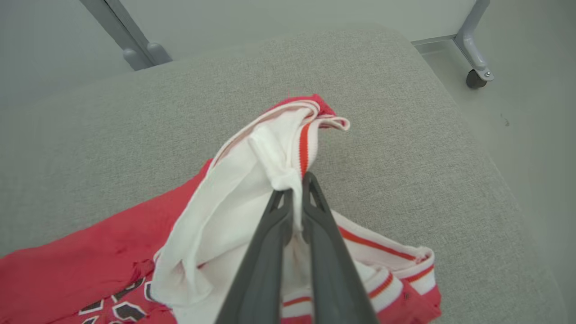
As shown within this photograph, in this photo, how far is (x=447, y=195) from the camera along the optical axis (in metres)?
0.229

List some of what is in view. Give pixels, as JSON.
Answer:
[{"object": "garment", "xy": [234, 188]}]

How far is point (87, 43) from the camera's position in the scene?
1.786ft

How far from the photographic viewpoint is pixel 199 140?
10.44 inches

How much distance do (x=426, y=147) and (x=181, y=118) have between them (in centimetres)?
29.8

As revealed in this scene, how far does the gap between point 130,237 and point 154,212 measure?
29 mm

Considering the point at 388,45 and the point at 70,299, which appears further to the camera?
the point at 388,45

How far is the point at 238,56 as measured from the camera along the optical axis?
329mm

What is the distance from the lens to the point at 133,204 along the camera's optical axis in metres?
0.234

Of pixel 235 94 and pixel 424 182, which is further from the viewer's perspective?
pixel 235 94

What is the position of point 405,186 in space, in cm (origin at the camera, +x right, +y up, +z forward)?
(12.6, -2.7, 23.4)

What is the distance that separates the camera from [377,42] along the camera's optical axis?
336mm

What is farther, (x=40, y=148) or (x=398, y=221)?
(x=40, y=148)

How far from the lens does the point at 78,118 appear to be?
0.293 m

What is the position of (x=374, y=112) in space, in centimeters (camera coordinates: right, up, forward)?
(10.8, 6.0, 27.4)

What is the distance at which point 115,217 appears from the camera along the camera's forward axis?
21.6 centimetres

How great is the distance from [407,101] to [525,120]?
2.162ft

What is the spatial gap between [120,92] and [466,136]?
46.0 cm
